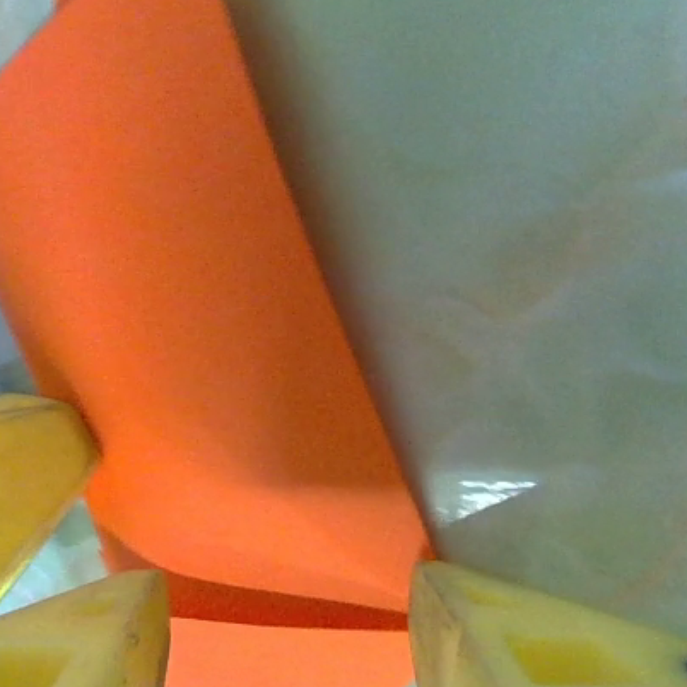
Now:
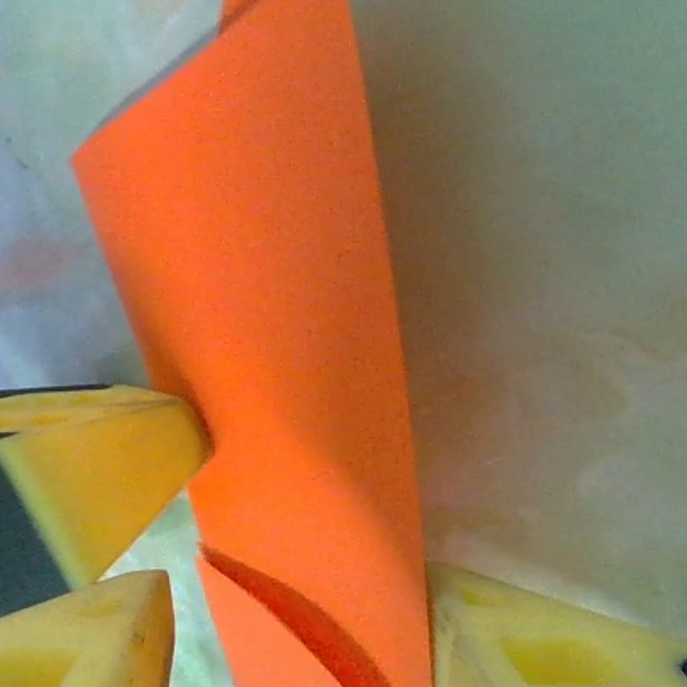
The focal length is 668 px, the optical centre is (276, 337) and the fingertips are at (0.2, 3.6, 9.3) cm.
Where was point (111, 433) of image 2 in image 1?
out of view
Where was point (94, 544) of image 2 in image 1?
out of view
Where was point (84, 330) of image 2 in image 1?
out of view
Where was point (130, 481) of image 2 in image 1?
[9, 491]
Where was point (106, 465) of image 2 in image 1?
out of view
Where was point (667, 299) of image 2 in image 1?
[496, 257]
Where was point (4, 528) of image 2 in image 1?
out of view
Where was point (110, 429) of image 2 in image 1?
out of view
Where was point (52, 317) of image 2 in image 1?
out of view
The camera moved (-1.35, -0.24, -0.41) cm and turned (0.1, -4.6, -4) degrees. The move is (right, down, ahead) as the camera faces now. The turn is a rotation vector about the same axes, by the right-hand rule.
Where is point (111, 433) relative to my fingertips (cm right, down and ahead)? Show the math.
Match in image 1: out of view, so can't triangulate
Depth by eye ≈ 13.4 cm
Right of the camera = (x - centre x) × depth / focal length = (111 - 276) × 13.4 / 668 = -3.3 cm
Down from the camera = (y - centre y) × depth / focal length = (433 - 337) × 13.4 / 668 = 1.9 cm
From the fingertips = (right, down, depth) - fingertips = (-3.3, 1.9, 13.4) - (0.2, 3.6, 9.3) = (-3.5, -1.7, 4.1) cm
Between the fingers? no
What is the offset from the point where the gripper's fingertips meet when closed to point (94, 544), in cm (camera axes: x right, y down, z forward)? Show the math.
Match in image 1: out of view, so can't triangulate
Depth by eye ≈ 12.8 cm
Right of the camera = (x - centre x) × depth / focal length = (94 - 276) × 12.8 / 668 = -3.5 cm
Down from the camera = (y - centre y) × depth / focal length = (544 - 337) × 12.8 / 668 = 4.0 cm
From the fingertips = (right, down, depth) - fingertips = (-3.5, 4.0, 12.8) - (0.2, 3.6, 9.3) = (-3.7, 0.4, 3.5) cm
Between the fingers? no
